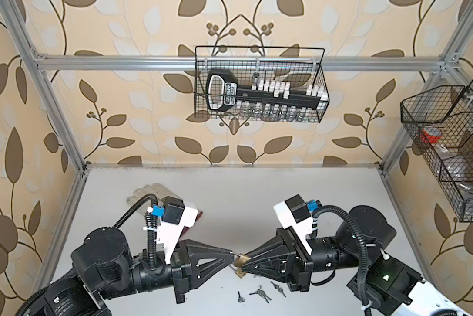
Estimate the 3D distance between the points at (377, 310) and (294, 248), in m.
0.15
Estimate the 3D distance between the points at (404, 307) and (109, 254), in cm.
42.7
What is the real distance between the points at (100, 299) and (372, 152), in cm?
113.8
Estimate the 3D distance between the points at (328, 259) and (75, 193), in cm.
99.9
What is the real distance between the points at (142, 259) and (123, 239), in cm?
7.1
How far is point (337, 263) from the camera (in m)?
0.52
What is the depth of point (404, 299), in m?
0.47
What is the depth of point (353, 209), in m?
0.48
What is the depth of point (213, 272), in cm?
51.1
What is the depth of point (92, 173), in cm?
123.6
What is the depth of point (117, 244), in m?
0.42
